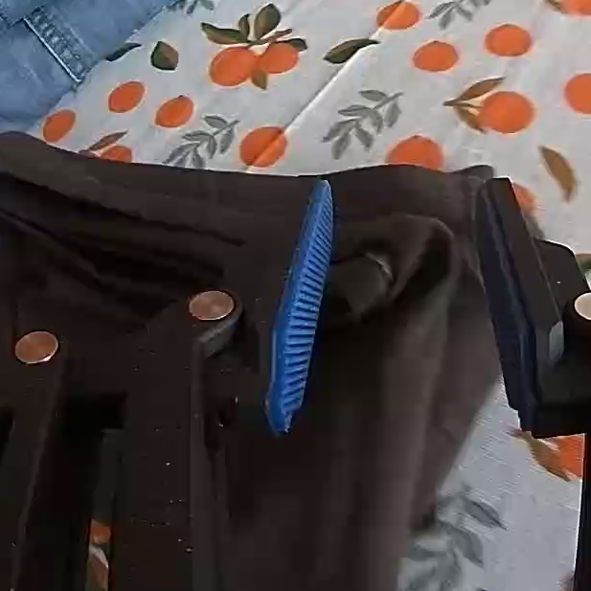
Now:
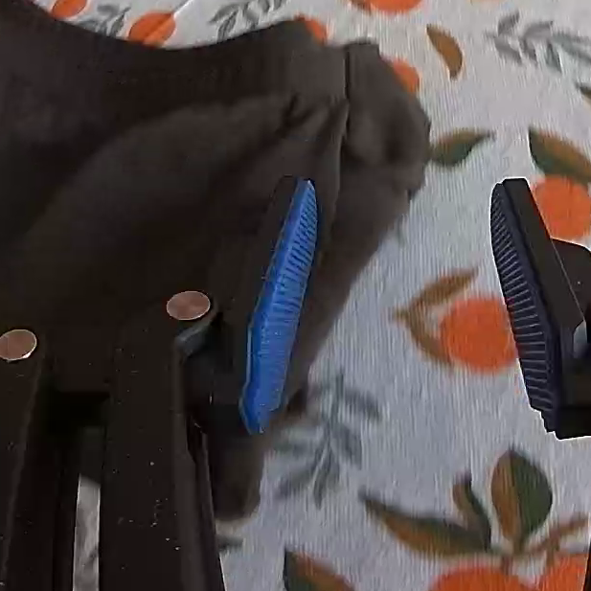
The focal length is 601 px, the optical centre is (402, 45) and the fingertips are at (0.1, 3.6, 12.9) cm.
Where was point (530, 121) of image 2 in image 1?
out of view
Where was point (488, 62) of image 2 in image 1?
out of view
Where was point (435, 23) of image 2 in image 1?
[547, 142]
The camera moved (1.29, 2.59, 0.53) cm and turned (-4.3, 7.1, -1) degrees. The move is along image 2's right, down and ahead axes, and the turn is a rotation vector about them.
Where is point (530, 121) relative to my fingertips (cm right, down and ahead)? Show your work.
In image 1: out of view, so can't triangulate
Depth by eye ≈ 17.0 cm
Right of the camera = (x - centre x) × depth / focal length = (530 - 402) × 17.0 / 601 = 3.6 cm
Down from the camera = (y - centre y) × depth / focal length = (121 - 45) × 17.0 / 601 = 2.1 cm
Offset = (right, down, depth) - fingertips = (3.6, 2.1, 17.0) - (0.1, 3.6, 12.9) = (3.5, -1.5, 4.1) cm
Between the fingers? no
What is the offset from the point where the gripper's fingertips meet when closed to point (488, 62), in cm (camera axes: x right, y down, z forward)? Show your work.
In image 1: out of view, so can't triangulate
Depth by eye ≈ 18.6 cm
Right of the camera = (x - centre x) × depth / focal length = (488 - 402) × 18.6 / 601 = 2.7 cm
Down from the camera = (y - centre y) × depth / focal length = (62 - 45) × 18.6 / 601 = 0.5 cm
Offset = (right, down, depth) - fingertips = (2.7, 0.5, 18.6) - (0.1, 3.6, 12.9) = (2.6, -3.1, 5.7) cm
Between the fingers? no
